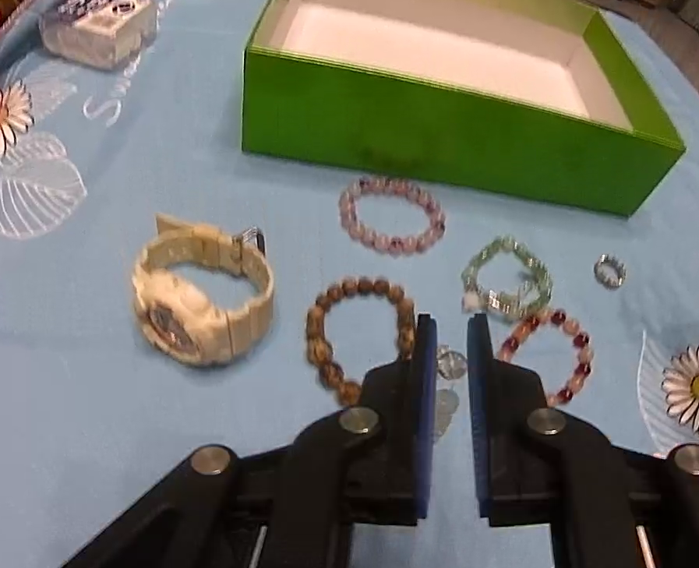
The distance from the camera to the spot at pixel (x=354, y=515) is 0.072m.
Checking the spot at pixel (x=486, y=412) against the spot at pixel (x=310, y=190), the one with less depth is the spot at pixel (x=486, y=412).
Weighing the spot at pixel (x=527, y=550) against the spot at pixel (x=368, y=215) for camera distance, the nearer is the spot at pixel (x=527, y=550).
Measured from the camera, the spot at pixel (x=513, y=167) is 0.268m away.
